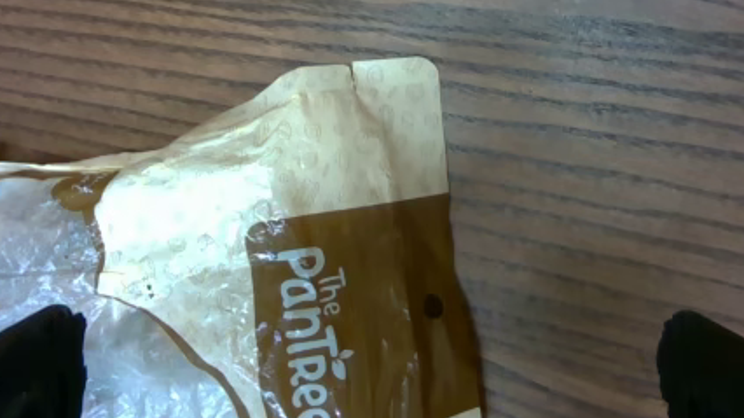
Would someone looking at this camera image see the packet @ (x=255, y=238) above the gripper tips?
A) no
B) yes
B

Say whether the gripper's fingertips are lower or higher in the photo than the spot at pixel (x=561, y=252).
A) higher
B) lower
B

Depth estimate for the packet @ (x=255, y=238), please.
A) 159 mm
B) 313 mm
A

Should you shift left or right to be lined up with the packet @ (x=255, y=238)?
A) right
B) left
B

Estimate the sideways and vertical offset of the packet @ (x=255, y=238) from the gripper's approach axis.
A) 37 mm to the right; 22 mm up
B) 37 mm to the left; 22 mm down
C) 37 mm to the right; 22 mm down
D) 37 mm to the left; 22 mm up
B

